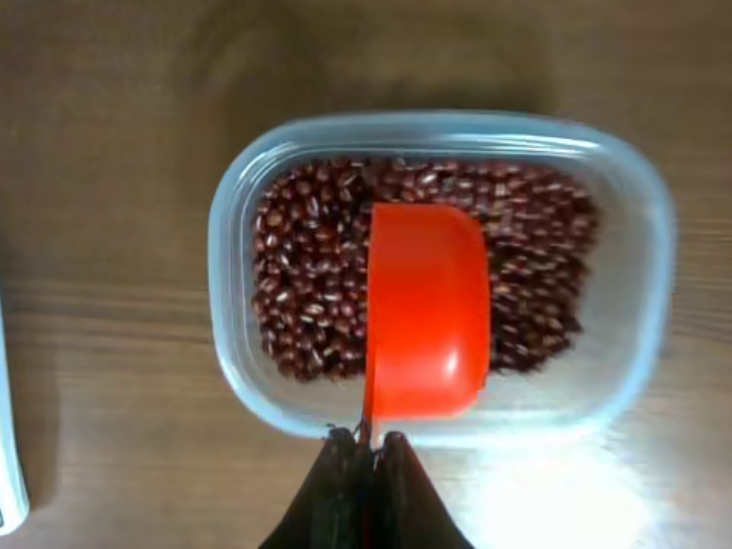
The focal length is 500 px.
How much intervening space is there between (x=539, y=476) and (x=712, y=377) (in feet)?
0.345

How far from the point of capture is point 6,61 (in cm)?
23.3

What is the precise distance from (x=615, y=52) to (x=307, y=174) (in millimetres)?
157

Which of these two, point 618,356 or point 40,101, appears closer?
point 618,356

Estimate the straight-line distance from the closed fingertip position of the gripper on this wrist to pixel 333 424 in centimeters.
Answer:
9.5

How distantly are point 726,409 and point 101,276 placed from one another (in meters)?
0.334

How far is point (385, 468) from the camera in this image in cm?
7.6

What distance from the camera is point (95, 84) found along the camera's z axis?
0.234 meters

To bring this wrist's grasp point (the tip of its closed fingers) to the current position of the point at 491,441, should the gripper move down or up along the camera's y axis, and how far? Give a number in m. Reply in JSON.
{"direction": "down", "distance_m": 0.028}

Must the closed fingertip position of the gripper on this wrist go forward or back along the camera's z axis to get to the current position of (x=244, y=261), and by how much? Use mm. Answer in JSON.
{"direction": "forward", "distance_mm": 89}

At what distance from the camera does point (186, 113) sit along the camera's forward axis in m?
0.235

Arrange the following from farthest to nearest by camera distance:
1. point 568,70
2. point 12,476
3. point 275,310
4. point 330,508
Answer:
point 12,476, point 568,70, point 275,310, point 330,508

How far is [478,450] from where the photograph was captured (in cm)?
26.7

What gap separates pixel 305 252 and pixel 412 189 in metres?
0.048

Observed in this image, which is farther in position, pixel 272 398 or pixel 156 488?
pixel 156 488

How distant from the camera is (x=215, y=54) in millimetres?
230

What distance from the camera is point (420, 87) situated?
0.229 m

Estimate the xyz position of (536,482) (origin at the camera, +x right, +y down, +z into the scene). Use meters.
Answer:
(0.094, 0.115, 0.270)

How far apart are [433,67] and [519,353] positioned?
13.5 cm

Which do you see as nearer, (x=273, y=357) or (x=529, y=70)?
(x=273, y=357)

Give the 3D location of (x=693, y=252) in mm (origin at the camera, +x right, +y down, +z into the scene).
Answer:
(163, -11, 241)

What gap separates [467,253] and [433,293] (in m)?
0.012

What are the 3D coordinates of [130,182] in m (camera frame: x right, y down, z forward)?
(-0.115, -0.045, 0.242)

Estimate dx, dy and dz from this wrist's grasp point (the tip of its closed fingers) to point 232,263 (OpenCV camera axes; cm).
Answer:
(-4.9, -3.9, 8.3)

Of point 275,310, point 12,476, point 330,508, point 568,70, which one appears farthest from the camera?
point 12,476

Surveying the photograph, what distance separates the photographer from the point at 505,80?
0.747 feet

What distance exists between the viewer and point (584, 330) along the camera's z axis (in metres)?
0.205
